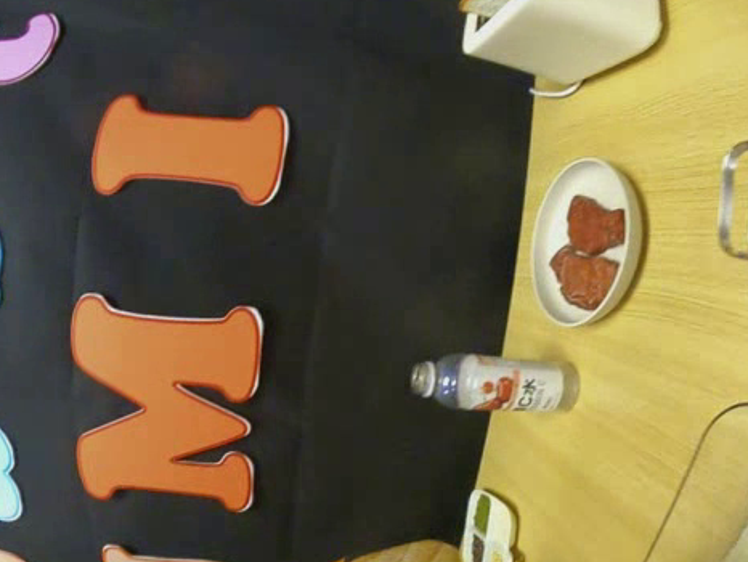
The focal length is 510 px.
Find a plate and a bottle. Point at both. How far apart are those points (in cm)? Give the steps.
Plate: pixel (589, 180), depth ≈ 52.1 cm
Bottle: pixel (467, 381), depth ≈ 53.6 cm
Offset in the image plane ≈ 29.1 cm
Depth offset = 53.6 - 52.1 = 1.5 cm
Distance = √(offset in the image plane² + depth offset²) = √(29.1² + 1.5²) = 29.1 cm
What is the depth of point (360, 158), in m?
0.737
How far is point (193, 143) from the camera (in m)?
0.688
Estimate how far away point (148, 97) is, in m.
0.659
